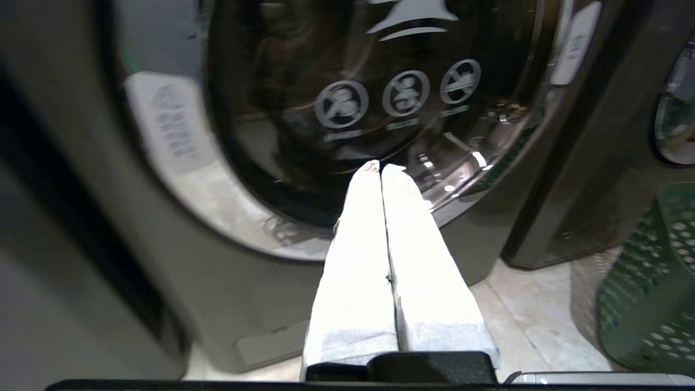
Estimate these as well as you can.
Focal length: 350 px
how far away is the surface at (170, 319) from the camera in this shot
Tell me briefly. The camera depth at the surface at (170, 319) is 26.0 in.
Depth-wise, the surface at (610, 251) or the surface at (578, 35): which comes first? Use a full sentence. Comparing the surface at (610, 251) with the surface at (578, 35), the nearer to the camera is the surface at (578, 35).
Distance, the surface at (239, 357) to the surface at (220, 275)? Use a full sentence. The Euclidean distance from the surface at (239, 357) to the surface at (220, 275) measures 10.6 in.
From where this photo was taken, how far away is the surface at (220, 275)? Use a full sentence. From the look of it, the surface at (220, 275) is 19.4 in from the camera.
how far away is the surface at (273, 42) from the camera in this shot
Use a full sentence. The picture puts the surface at (273, 42) at a depth of 12.5 in.
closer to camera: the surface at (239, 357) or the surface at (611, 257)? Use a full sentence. Between the surface at (239, 357) and the surface at (611, 257), the one that comes first in depth is the surface at (239, 357).
